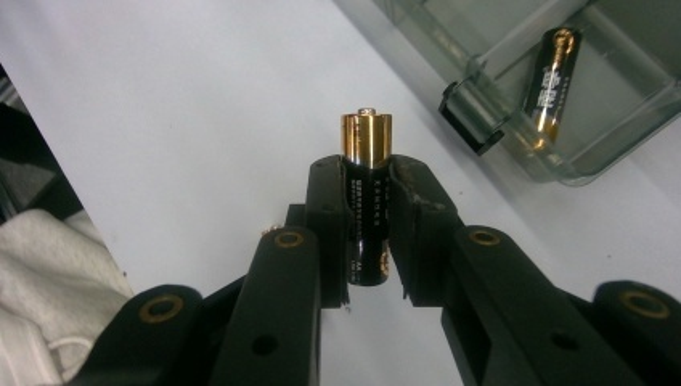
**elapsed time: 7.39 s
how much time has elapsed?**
7.39 s

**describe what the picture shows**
A black two-jaw gripper holds a black and gold battery above a white surface, with a similar battery in a clear plastic container at the top right and some pale fabric at the lower left.

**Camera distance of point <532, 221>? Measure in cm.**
The picture puts point <532, 221> at a depth of 14.3cm.

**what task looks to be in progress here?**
Picking up batteries, probably to put in the bin

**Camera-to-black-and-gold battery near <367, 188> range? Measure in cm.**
From the lens, the black-and-gold battery near <367, 188> is about 8.7cm away.

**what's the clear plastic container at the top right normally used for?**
It's normally used for holding or storing small items.

